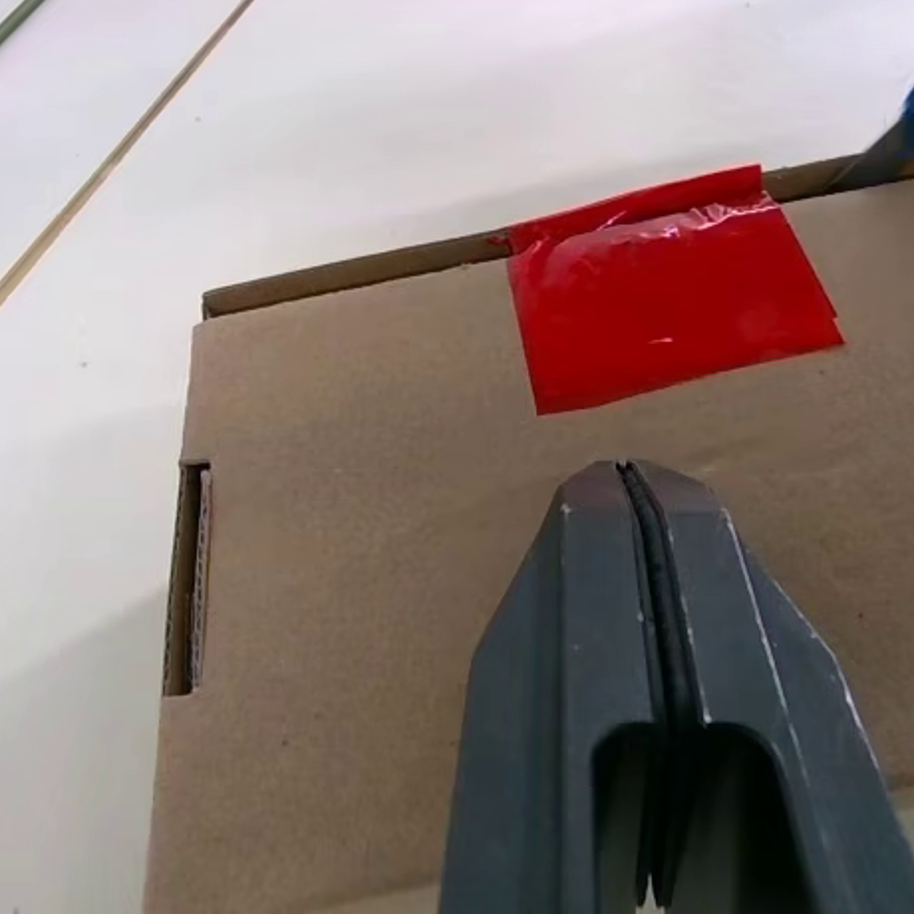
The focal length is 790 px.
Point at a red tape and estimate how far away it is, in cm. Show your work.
Location: (666, 289)
Edges: (519, 322), (804, 251)
Size in the image = sqrt((804 - 519)^2 + (322 - 251)^2) = 294 px
True size ≈ 4.7 cm
Depth = focal length * true size / size in the image = 790 * 4.7 / 294 = 12.6 cm
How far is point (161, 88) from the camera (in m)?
0.28
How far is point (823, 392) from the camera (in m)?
0.11
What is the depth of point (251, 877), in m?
0.08
